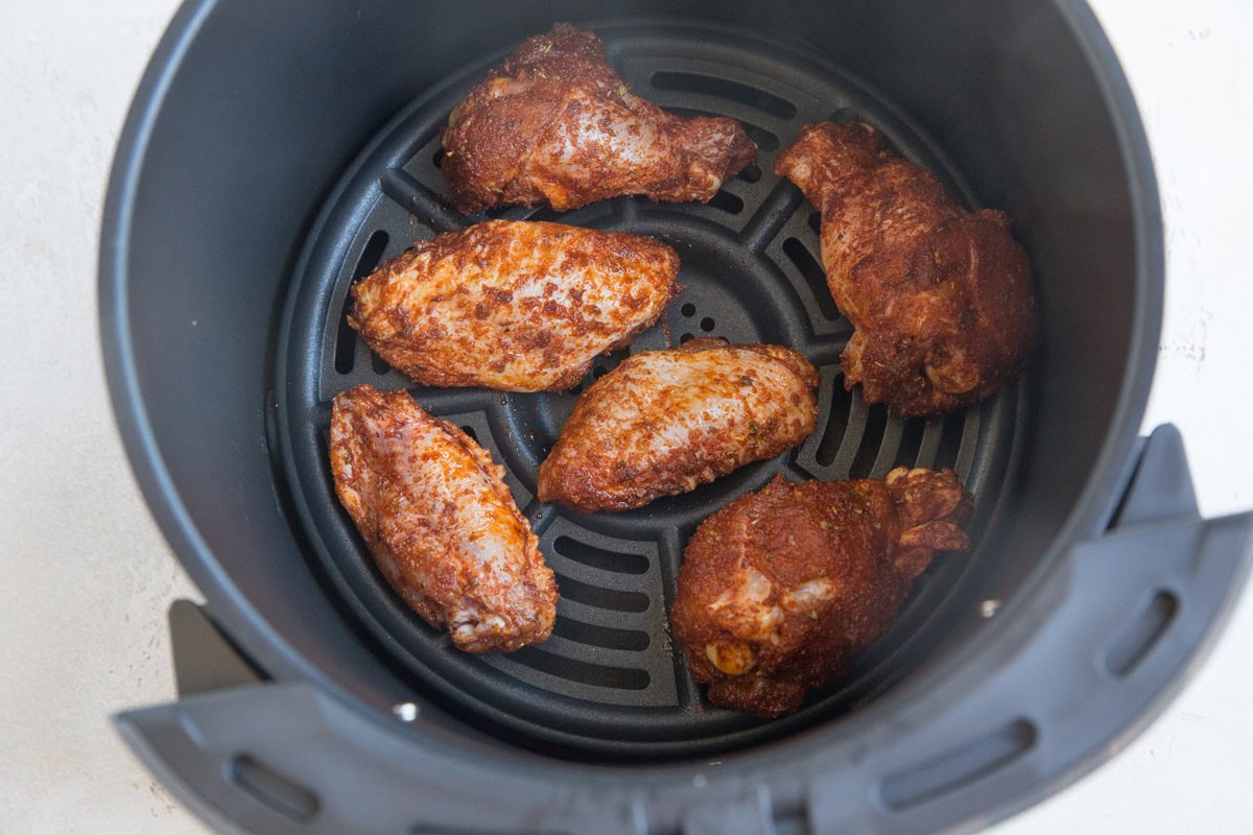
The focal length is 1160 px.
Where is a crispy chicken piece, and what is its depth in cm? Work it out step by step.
Pixel: (514, 303)
Edges: (351, 324), (675, 281)
Span in the image = sqrt((675 - 351)^2 + (324 - 281)^2) = 327 px
Real span ≈ 8.6 cm
Distance = focal length * real span / span in the image = 1160 * 8.6 / 327 = 30.5 cm
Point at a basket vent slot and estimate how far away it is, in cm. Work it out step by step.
Pixel: (725, 92)
Edges: (653, 74), (796, 111)
Span in the image = sqrt((796 - 653)^2 + (111 - 74)^2) = 148 px
Real span ≈ 4.3 cm
Distance = focal length * real span / span in the image = 1160 * 4.3 / 148 = 33.7 cm
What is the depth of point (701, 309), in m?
0.33
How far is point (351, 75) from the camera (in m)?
0.31
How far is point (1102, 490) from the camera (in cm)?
22.7
